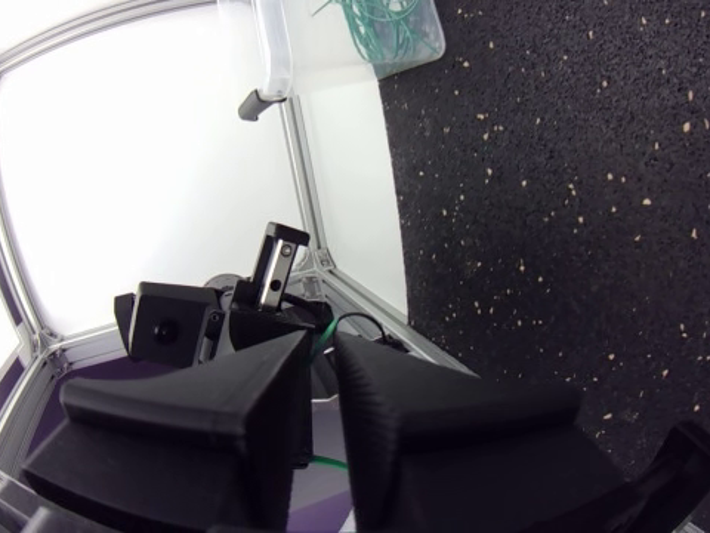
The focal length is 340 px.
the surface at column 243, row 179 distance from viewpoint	706 mm.
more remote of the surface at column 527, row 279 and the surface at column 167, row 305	The surface at column 527, row 279.
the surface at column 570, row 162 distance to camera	200 mm.
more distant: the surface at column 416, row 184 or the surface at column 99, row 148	The surface at column 99, row 148.
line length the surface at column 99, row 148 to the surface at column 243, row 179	345 mm.
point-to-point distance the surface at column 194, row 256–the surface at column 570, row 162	728 mm.
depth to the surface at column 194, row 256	704 mm.
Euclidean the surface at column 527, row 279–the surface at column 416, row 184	175 mm.
